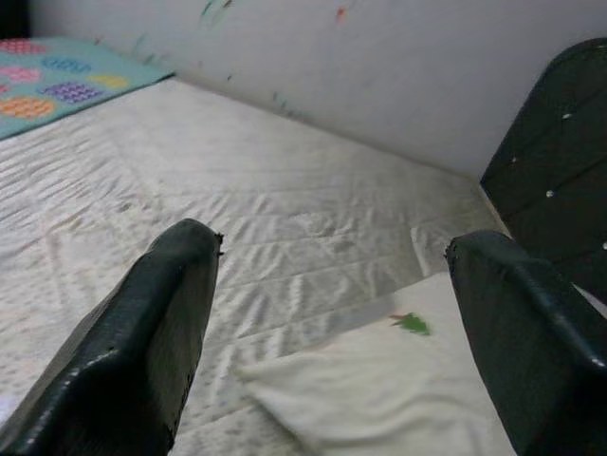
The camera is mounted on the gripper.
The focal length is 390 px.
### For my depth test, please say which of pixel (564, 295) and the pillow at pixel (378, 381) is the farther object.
the pillow at pixel (378, 381)

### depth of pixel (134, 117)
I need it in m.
1.090 metres

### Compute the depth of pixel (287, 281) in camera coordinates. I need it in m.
0.703 metres

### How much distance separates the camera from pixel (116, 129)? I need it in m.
1.001 metres

